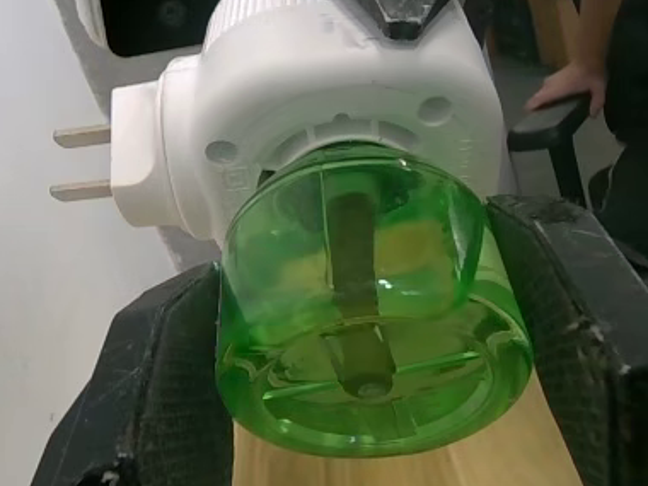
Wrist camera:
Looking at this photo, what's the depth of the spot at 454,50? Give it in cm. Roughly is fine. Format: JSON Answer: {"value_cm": 11}
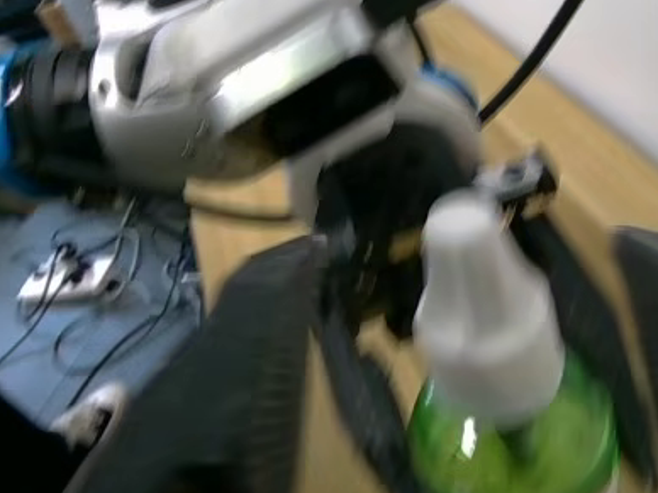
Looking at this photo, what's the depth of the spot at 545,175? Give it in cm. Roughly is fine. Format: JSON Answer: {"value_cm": 17}
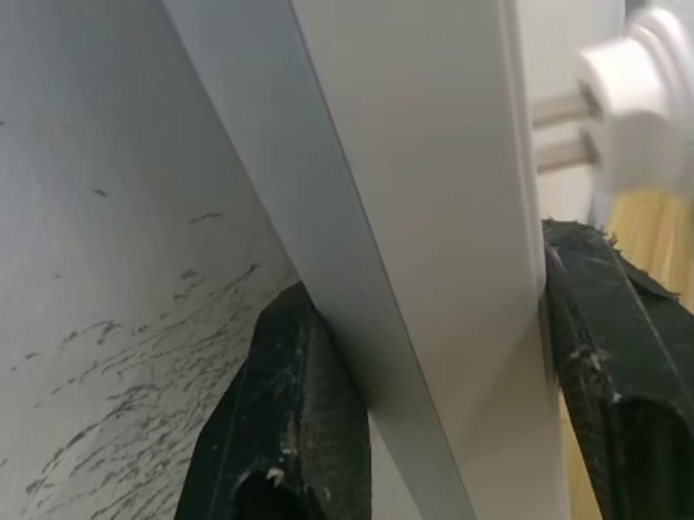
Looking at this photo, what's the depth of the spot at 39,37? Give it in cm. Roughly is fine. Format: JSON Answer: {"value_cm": 7}
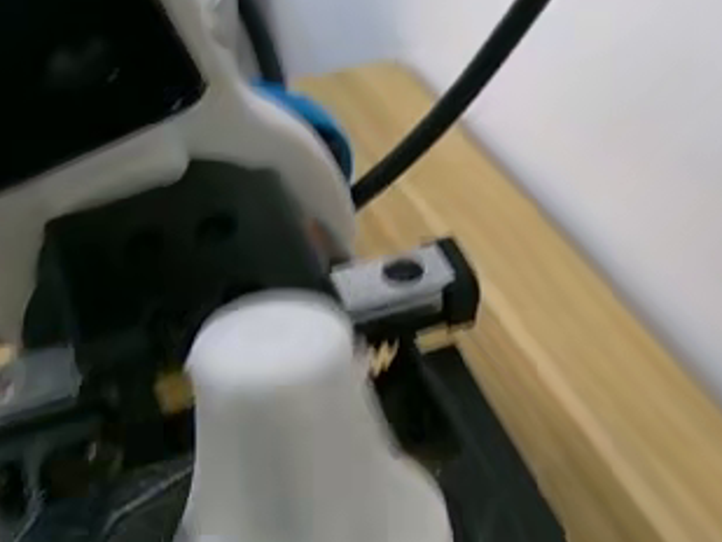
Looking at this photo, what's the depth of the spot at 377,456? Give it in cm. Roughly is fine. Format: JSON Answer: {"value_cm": 7}
